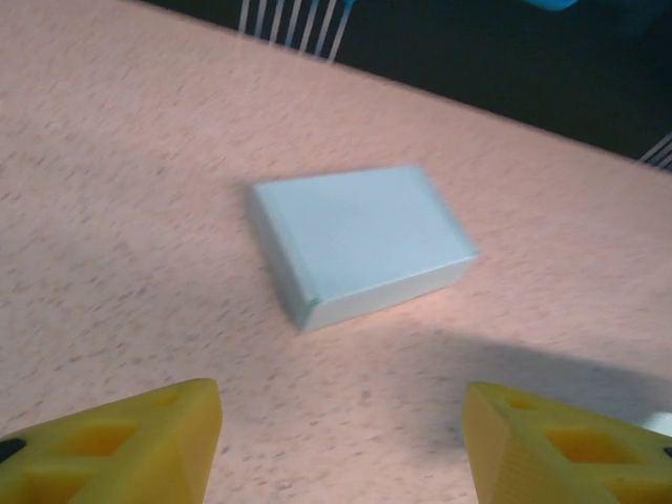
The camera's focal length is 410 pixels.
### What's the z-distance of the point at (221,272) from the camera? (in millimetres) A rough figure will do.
292 mm.

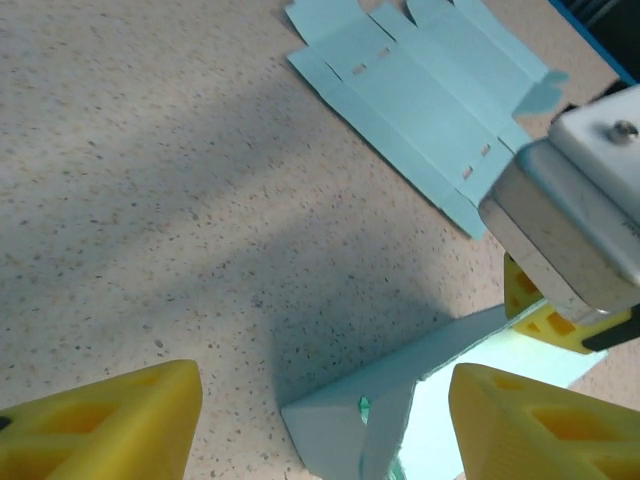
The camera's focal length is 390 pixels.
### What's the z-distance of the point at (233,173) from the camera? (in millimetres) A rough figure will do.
288 mm.

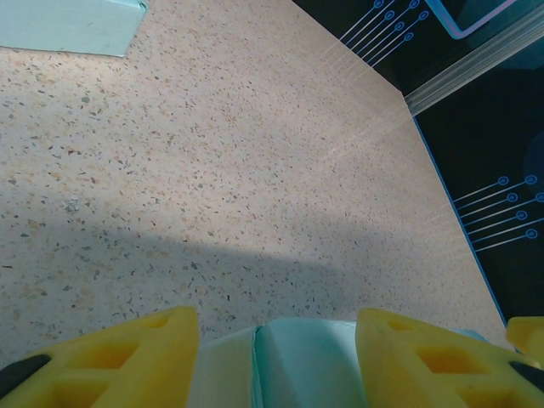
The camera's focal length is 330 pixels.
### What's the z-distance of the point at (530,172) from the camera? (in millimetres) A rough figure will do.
605 mm.

